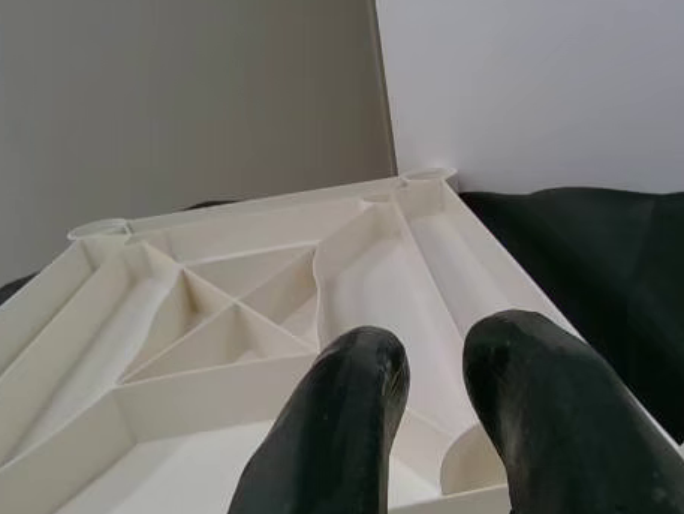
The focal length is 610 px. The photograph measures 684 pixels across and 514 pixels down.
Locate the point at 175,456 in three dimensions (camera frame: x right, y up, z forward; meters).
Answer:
(-0.078, -0.094, 0.287)

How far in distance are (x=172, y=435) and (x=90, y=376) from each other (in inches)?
3.28

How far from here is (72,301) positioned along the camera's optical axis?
402 mm

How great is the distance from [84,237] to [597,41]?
1.448 ft

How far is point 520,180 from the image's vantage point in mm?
542

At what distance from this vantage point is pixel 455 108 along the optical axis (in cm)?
56.2

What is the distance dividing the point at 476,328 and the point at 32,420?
0.957 feet

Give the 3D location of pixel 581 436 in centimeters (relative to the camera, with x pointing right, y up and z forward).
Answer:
(2.6, -2.0, 6.4)

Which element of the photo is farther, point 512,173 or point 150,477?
point 512,173

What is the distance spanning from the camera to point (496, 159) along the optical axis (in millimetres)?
550

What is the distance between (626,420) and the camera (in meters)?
0.064

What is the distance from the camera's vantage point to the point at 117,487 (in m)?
0.270

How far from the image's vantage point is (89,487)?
271 mm

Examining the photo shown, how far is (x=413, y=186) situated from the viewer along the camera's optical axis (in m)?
0.582

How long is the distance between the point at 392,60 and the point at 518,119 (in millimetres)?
138

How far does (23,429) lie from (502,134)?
1.415ft

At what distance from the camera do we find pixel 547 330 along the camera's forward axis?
84 millimetres

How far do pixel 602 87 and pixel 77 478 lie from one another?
46.2 cm

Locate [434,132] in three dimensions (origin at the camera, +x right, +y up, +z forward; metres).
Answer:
(0.089, 0.118, 0.577)
